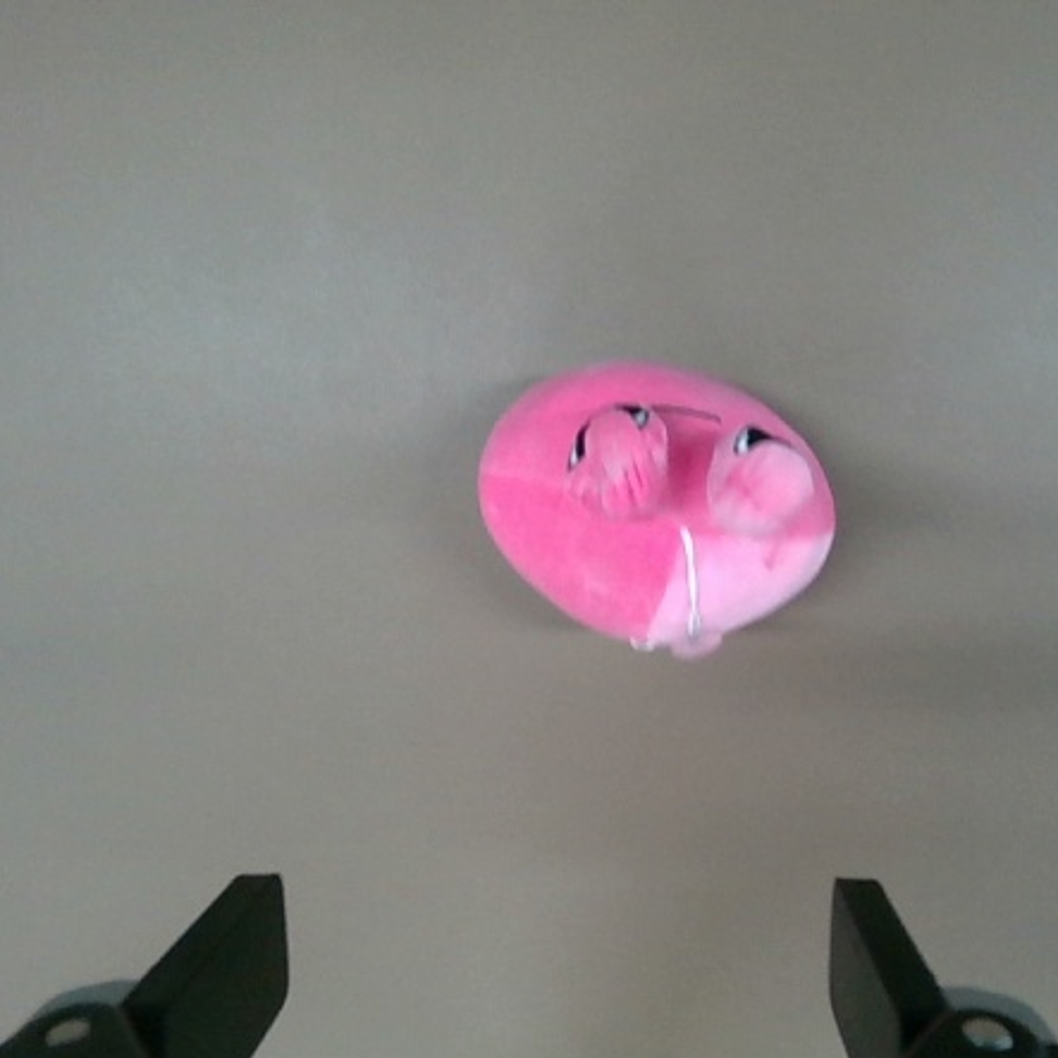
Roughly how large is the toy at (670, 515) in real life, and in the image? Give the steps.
Real size ≈ 17.2 cm
Edges: (537, 382), (768, 613)
Size in pixels = sqrt((768 - 537)^2 + (613 - 382)^2) = 327 px
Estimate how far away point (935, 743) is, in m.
0.59
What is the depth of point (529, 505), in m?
0.46
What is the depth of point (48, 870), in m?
0.62
